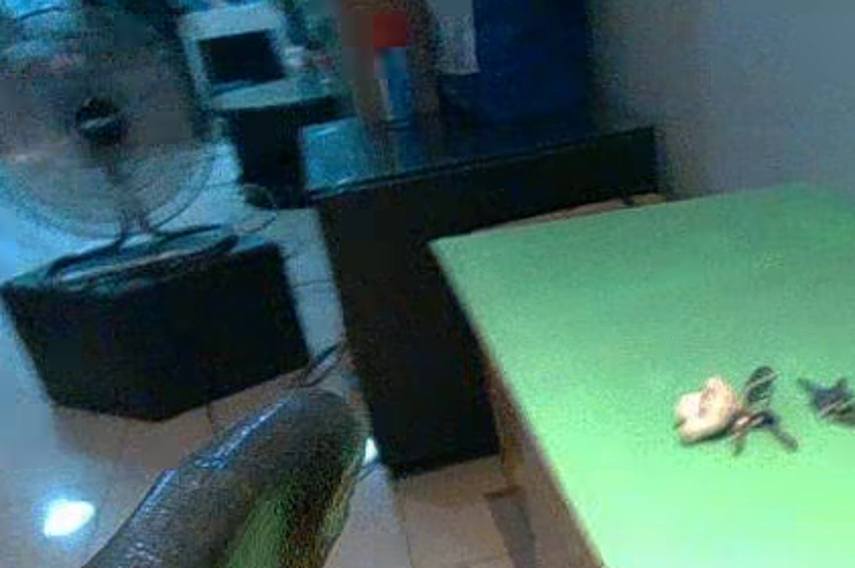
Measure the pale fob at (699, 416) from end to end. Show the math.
True span ≈ 4.4 cm
Edge pixels: (678, 431), (735, 392)
Span in the image = √((735 - 678)² + (431 - 392)²) = 69 px
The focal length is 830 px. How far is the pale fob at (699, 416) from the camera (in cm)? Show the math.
Depth = focal length · true span / span in the image = 830 · 4.4 / 69 = 52.9 cm
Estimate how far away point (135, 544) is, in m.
0.07
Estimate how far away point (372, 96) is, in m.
1.44
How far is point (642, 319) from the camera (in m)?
0.67
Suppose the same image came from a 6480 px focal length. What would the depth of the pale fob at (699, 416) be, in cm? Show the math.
Depth = focal length · true span / span in the image = 6480 · 4.4 / 69 = 413.2 cm
